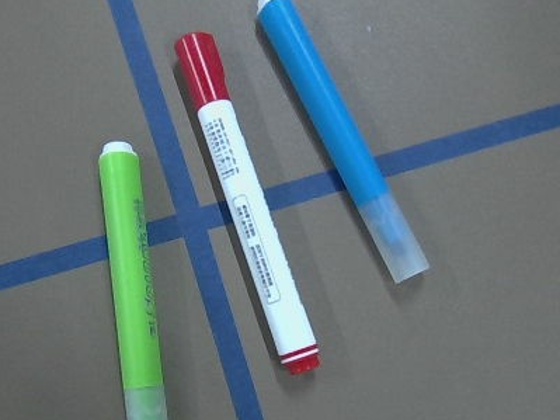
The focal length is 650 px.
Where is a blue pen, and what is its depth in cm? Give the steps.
Pixel: (282, 23)
Endpoints: (322, 142), (355, 126)
Apparent span = sqrt((355 - 322)**2 + (142 - 126)**2) = 37 px
Actual span ~ 1.5 cm
Depth = focal length * actual span / apparent span = 650 * 1.5 / 37 = 26.4 cm
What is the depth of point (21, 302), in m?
0.260
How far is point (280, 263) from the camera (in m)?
0.254
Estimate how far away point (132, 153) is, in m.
0.260
